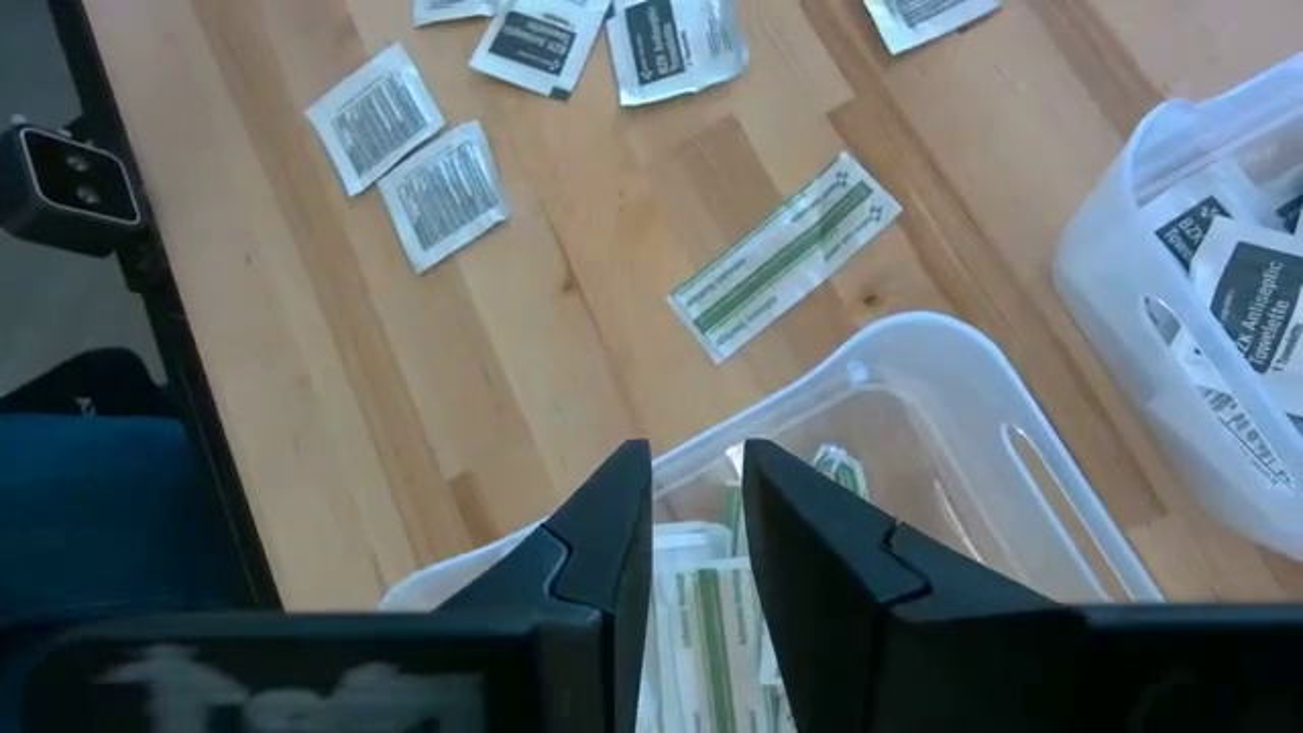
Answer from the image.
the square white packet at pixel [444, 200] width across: 2.1 inches.
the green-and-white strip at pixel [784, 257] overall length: 3.5 inches.
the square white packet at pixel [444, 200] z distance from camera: 11.6 inches.
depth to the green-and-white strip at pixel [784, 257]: 10.1 inches.
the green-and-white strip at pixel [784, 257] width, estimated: 1.3 inches.
